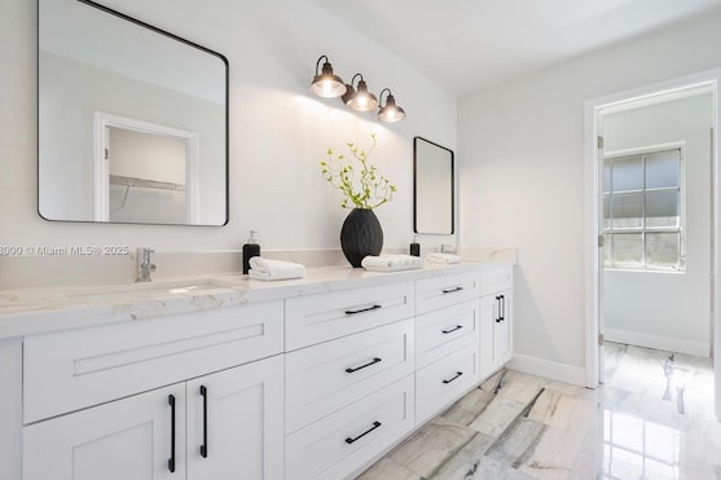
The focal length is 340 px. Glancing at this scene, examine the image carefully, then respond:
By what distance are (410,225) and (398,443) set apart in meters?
1.45

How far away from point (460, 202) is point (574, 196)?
898 millimetres

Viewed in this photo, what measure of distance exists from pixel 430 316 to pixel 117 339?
1327 millimetres

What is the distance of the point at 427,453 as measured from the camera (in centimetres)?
162

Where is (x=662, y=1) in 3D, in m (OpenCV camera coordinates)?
(1.66, -1.30, 1.83)

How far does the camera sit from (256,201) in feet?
5.54

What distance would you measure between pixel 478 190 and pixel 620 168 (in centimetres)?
175

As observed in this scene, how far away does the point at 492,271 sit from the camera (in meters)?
2.35

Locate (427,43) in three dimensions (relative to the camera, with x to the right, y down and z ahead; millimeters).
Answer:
(455, -1306, 2289)

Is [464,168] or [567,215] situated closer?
[567,215]

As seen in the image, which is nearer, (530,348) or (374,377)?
(374,377)

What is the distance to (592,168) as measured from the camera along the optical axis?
2.32m

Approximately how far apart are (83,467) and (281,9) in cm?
201

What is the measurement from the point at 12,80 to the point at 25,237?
49 cm

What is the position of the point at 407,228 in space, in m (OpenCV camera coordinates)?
(0.36, -0.08, 2.53)

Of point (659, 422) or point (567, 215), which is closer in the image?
point (659, 422)

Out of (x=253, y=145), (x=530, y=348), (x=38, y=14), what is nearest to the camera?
(x=38, y=14)

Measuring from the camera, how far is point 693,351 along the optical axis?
2.85m

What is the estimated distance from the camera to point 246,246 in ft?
5.17

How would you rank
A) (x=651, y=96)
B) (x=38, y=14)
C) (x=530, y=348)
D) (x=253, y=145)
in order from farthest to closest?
(x=530, y=348)
(x=651, y=96)
(x=253, y=145)
(x=38, y=14)

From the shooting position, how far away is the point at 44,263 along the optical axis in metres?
1.16

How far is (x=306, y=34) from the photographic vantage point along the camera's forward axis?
6.30 ft

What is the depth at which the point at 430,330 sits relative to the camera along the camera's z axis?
176cm
